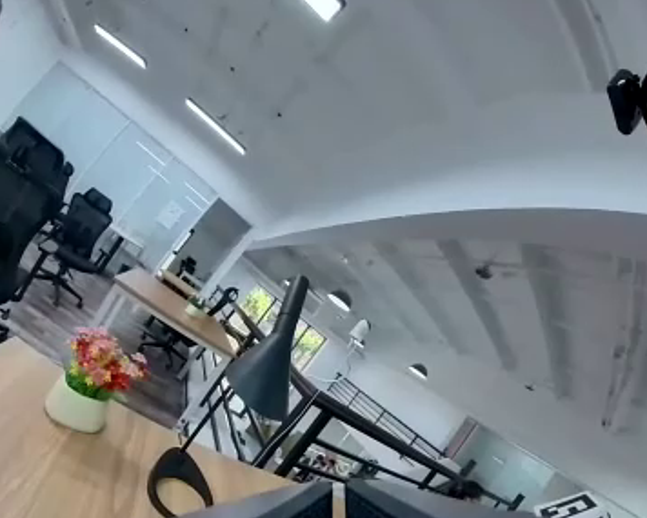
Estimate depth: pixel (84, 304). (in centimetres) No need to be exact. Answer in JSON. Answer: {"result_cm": 249}
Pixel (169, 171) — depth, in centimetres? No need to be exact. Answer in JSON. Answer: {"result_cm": 478}
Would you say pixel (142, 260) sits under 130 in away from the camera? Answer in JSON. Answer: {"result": false}
